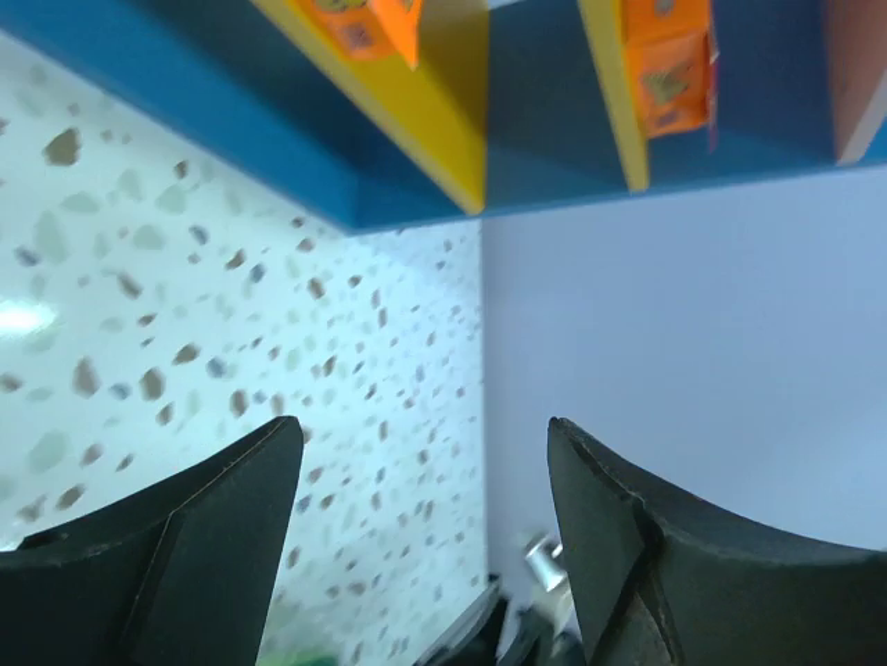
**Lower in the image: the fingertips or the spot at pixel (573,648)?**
the spot at pixel (573,648)

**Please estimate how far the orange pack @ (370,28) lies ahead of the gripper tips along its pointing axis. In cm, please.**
about 19.6 centimeters

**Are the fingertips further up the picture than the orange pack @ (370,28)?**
no

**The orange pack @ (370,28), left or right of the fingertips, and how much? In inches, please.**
left 1.1 inches

